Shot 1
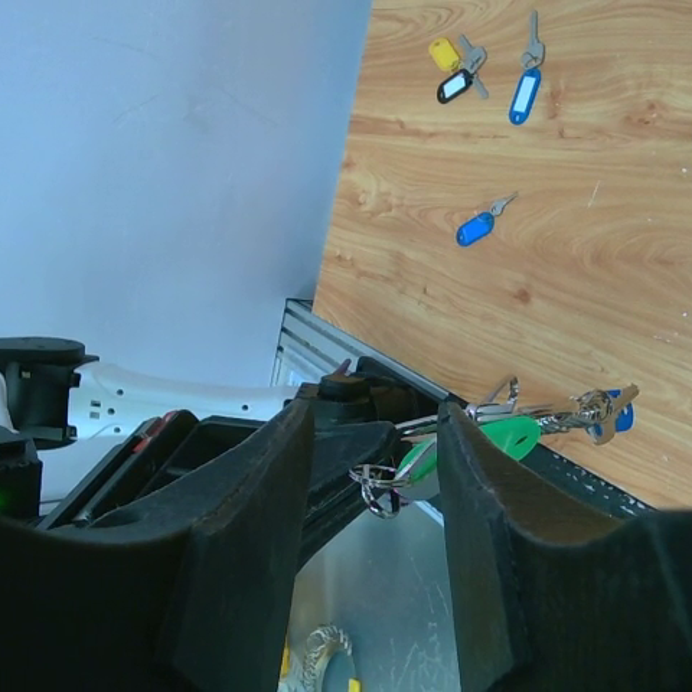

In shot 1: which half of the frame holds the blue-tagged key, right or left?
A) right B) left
A)
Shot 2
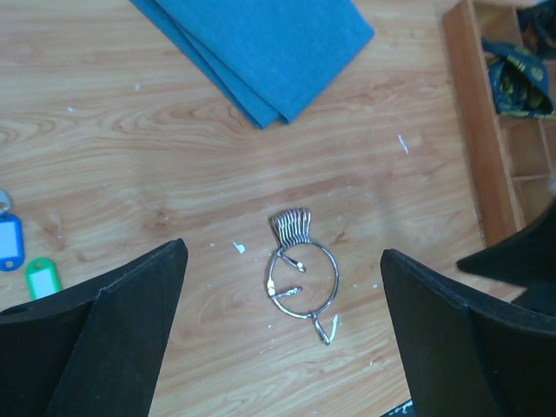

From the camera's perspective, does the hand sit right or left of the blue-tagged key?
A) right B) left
A)
